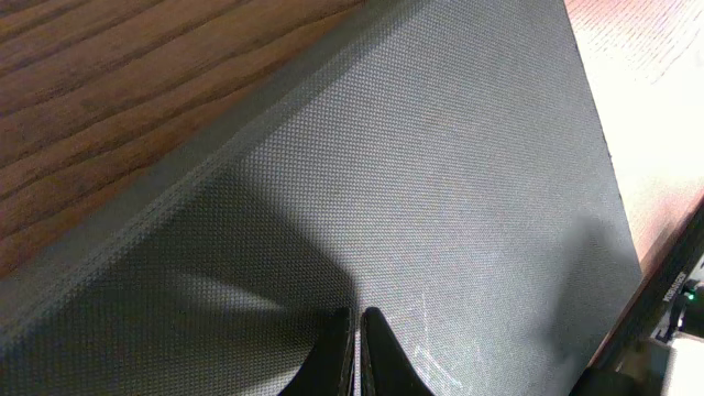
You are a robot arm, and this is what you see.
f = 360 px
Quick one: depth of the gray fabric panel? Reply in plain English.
Close to 10.7 centimeters.
